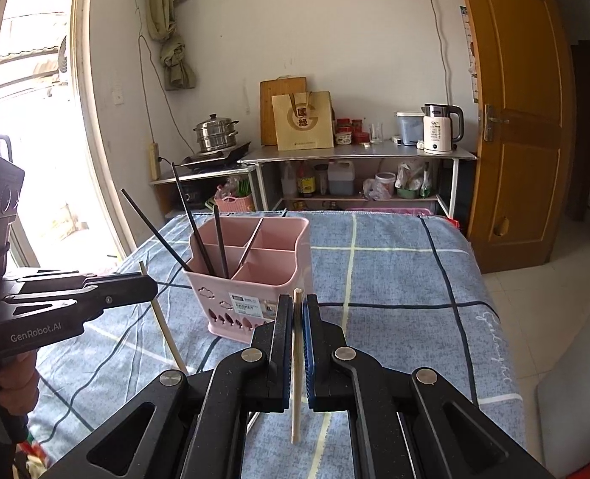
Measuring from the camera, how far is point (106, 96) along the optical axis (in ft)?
3.350

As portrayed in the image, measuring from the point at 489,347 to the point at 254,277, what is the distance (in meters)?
0.321

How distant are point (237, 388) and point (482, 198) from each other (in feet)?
4.765

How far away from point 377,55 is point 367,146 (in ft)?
2.063

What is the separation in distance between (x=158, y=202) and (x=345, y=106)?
4.424 ft

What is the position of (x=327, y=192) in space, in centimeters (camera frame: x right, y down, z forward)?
(20.8, -30.0, 163.3)

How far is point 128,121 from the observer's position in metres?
1.215

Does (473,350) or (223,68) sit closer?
(473,350)

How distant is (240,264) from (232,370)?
24.8 centimetres

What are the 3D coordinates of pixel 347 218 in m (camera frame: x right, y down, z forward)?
(0.120, -0.049, 0.592)

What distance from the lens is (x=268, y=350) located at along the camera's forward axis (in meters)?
0.087

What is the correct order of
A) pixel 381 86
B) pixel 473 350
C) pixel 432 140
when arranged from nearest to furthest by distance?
pixel 473 350 < pixel 432 140 < pixel 381 86

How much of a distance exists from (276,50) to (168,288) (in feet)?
5.237

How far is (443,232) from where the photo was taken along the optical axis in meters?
0.499

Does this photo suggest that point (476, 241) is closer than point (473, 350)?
No

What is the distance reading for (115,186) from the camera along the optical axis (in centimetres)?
121.4

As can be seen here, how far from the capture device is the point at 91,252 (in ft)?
7.339

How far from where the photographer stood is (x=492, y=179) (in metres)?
1.032

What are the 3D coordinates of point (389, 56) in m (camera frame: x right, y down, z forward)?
(0.571, -1.105, 1.214)

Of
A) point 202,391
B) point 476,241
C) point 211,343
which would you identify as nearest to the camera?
point 202,391

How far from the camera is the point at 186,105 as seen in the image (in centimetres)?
165.4

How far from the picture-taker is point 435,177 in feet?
4.666

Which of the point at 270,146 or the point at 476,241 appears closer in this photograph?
the point at 476,241
